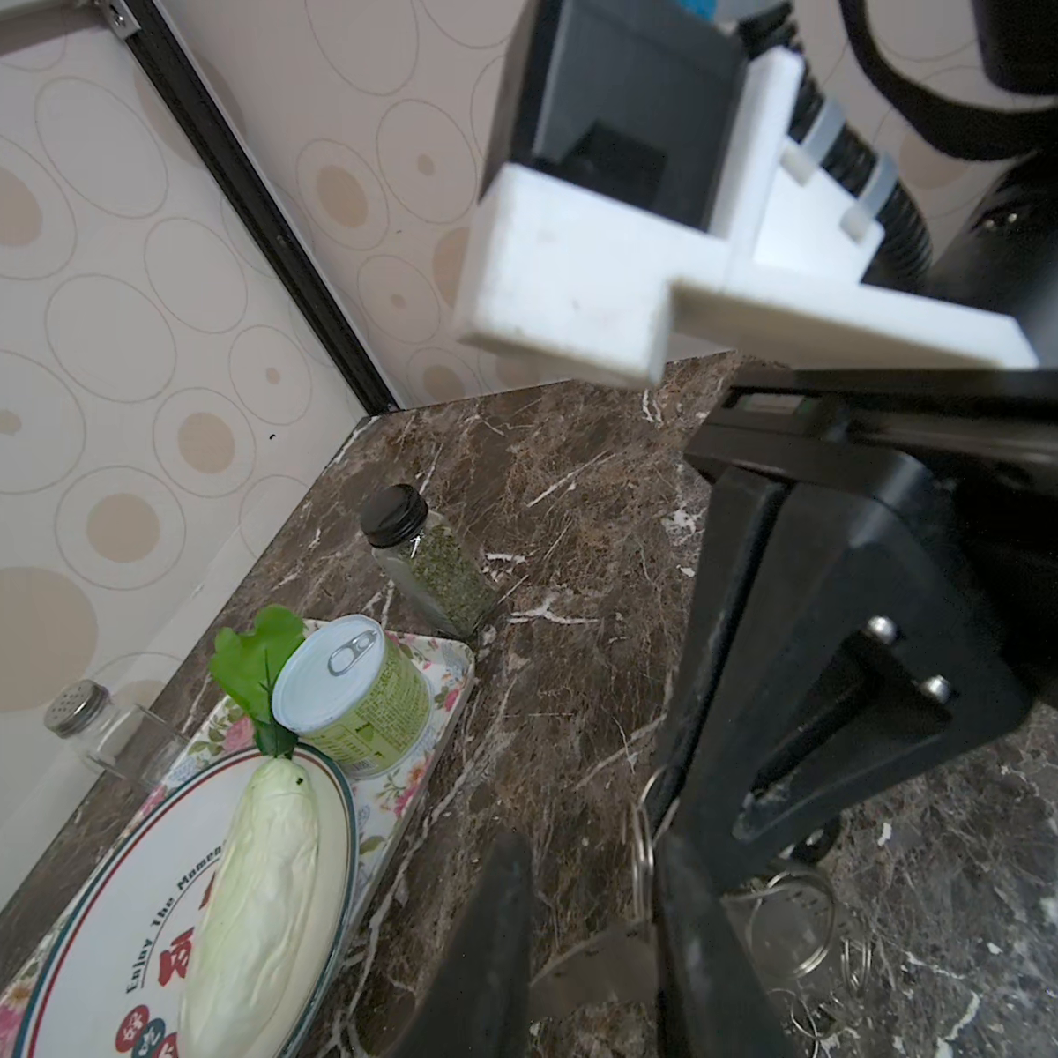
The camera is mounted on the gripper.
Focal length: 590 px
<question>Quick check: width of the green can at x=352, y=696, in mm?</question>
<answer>Just about 94 millimetres.</answer>
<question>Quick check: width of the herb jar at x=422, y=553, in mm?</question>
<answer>Just about 52 millimetres.</answer>
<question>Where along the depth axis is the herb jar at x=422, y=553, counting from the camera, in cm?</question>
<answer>Looks like 38.2 centimetres.</answer>
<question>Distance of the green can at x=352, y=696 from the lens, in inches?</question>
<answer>13.3 inches or so.</answer>
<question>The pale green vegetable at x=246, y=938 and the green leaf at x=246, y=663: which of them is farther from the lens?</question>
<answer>That would be the green leaf.</answer>
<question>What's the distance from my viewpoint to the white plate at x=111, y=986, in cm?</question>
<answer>Somewhere near 32.7 centimetres.</answer>
